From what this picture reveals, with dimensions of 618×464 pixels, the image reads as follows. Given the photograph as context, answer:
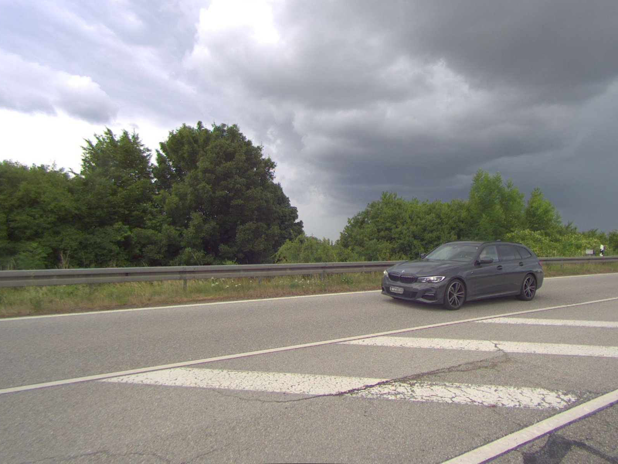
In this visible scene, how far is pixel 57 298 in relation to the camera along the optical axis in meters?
7.38

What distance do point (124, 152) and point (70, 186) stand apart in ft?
15.7

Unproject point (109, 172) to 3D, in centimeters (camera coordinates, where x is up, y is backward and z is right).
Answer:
(312, -2082, -1098)

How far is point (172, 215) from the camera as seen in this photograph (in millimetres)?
21038

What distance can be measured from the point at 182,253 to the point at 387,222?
11.1 metres

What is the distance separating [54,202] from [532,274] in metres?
17.6

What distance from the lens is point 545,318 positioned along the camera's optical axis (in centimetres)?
706

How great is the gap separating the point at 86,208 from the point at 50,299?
1210 centimetres

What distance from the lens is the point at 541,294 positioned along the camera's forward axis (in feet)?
33.2

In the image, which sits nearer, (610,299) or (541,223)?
(610,299)

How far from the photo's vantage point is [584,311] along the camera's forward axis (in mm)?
7694

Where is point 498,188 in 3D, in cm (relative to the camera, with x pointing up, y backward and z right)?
(224, -2065, 1025)

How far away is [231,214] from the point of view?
1996 cm

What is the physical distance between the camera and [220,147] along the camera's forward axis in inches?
760

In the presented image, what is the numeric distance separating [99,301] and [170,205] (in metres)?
12.0

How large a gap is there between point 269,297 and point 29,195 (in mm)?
13904

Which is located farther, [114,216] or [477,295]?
[114,216]

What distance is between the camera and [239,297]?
8.92 meters

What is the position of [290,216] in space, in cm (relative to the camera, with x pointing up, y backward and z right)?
(158, -4049, -195)

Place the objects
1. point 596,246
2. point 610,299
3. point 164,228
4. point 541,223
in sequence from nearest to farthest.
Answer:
point 610,299 < point 164,228 < point 596,246 < point 541,223

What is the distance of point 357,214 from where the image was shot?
25.0 meters

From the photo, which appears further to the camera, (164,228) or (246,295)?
(164,228)

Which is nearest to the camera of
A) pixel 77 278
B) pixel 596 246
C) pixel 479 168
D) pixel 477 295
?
pixel 77 278
